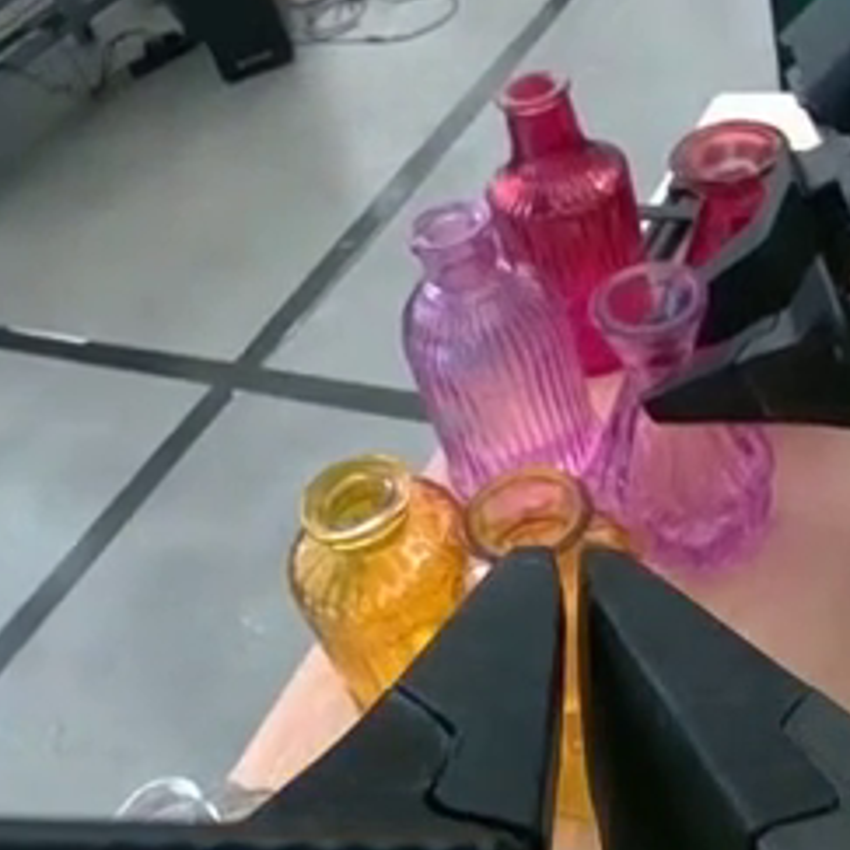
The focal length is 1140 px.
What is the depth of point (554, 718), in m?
0.074
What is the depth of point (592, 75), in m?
2.957
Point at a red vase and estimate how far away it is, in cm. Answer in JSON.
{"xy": [564, 201], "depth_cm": 45.2}
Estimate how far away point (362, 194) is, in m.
2.791
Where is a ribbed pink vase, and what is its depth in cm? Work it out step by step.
Pixel: (487, 334)
Edge pixels: (415, 372), (561, 322)
Size in the image = sqrt((561 - 415)^2 + (372 - 322)^2) = 154 px
True size ≈ 5.4 cm
Distance from the camera = focal length * true size / size in the image = 1140 * 5.4 / 154 = 40.0 cm
